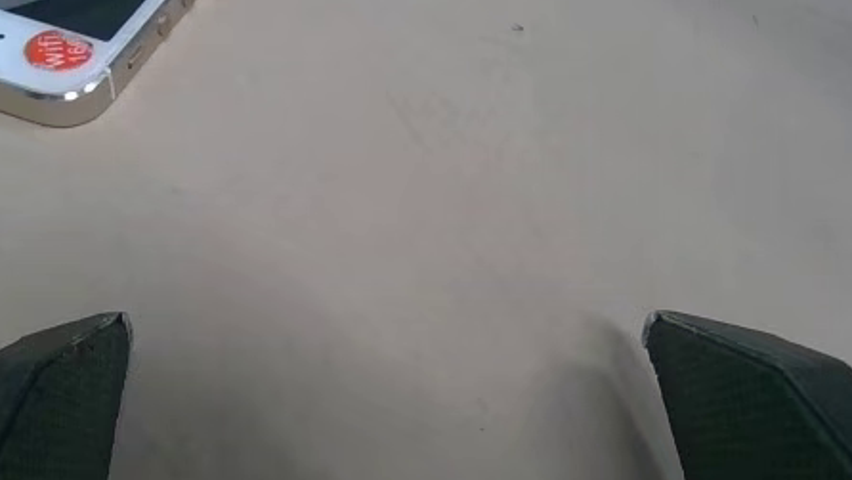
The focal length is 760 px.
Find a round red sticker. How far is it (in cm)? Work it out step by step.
Position in the image: (56, 50)
Endpoints: (23, 51), (92, 51)
Apparent span = 92 - 23 = 69 px
True span: about 1.1 cm
Depth = focal length * true span / apparent span = 760 * 1.1 / 69 = 12.1 cm
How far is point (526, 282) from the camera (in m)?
0.118
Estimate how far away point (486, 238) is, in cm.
12.2
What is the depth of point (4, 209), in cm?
11.8
